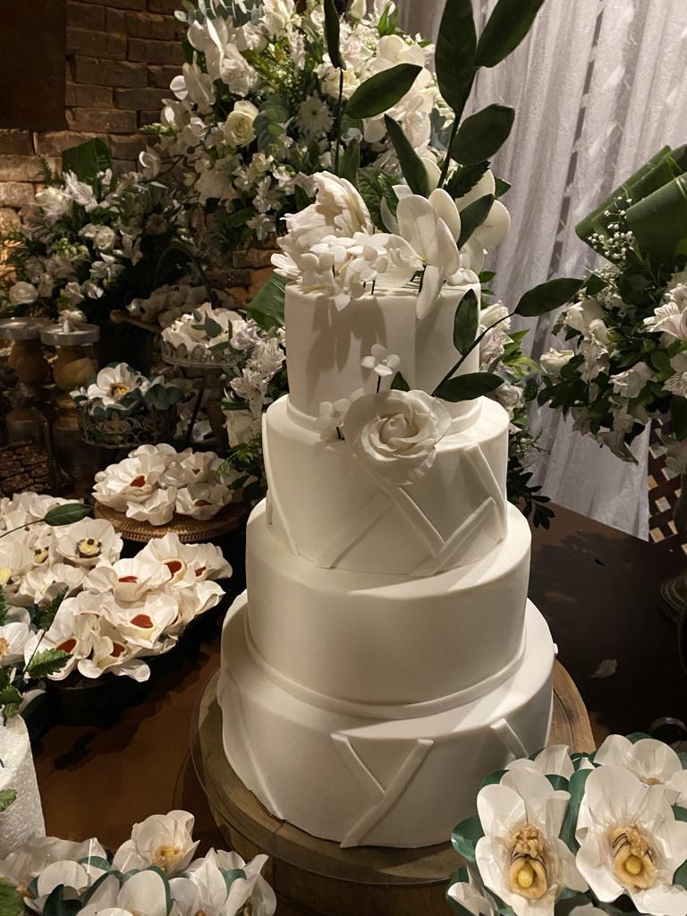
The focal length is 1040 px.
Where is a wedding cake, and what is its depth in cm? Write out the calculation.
Pixel: (378, 556)
Edges: (342, 181), (387, 844)
Size in the image = √((387 - 342)² + (844 - 181)²) = 665 px
Real size ≈ 62.8 cm
Distance from the camera = focal length × real size / size in the image = 1040 × 62.8 / 665 = 98.2 cm
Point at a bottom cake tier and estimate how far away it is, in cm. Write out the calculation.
Pixel: (375, 750)
Edges: (224, 744), (545, 741)
Size in the image = √((545 - 224)² + (744 - 741)²) = 321 px
Real size ≈ 30.9 cm
Distance from the camera = focal length × real size / size in the image = 1040 × 30.9 / 321 = 100.1 cm
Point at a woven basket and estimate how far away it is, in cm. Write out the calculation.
Pixel: (176, 525)
Edges: (97, 518), (241, 523)
Size in the image = √((241 - 97)² + (523 - 518)²) = 144 px
Real size ≈ 20.2 cm
Distance from the camera = focal length × real size / size in the image = 1040 × 20.2 / 144 = 145.9 cm
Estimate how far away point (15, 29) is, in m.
1.876
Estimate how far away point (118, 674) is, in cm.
121.1
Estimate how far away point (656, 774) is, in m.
0.948
